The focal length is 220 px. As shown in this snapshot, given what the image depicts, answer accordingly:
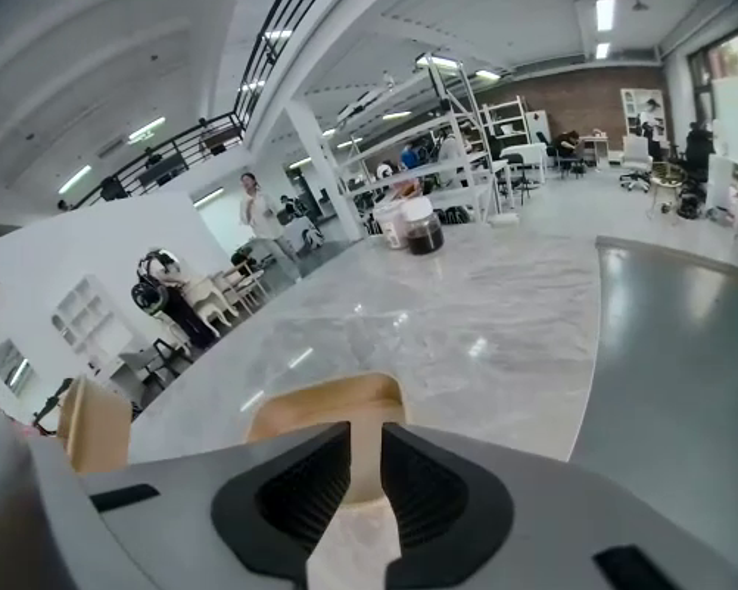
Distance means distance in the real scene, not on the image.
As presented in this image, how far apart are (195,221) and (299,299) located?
135.61 inches

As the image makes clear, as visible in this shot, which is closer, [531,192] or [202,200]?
[531,192]

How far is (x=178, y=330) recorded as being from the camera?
255.1 cm

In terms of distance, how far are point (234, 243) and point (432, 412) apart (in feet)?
16.55

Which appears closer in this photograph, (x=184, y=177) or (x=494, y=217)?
(x=494, y=217)

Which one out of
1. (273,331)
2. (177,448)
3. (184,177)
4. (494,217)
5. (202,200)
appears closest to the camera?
(177,448)

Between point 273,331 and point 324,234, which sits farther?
point 324,234

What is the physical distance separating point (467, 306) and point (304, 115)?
11.471ft

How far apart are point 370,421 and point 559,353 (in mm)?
197

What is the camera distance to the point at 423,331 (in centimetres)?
27.6

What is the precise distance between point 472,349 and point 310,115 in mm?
3549

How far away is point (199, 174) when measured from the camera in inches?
131.48

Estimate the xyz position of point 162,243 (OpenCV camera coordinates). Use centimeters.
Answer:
(-284.4, -78.0, 240.7)

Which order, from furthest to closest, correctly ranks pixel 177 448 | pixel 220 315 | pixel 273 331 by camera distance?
1. pixel 220 315
2. pixel 273 331
3. pixel 177 448

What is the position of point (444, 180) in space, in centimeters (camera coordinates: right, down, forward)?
(100.9, -156.1, 279.6)

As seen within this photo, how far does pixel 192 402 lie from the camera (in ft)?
1.14

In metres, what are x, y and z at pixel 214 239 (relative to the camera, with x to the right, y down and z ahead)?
(-2.330, -0.890, 2.953)

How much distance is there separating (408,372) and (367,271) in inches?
11.83

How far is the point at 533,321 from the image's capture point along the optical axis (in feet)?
0.71

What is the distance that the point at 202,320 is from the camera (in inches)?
99.42

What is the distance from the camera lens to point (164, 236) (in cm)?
241.7

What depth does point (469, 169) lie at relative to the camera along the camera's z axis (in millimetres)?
1736

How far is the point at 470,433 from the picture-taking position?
154 millimetres
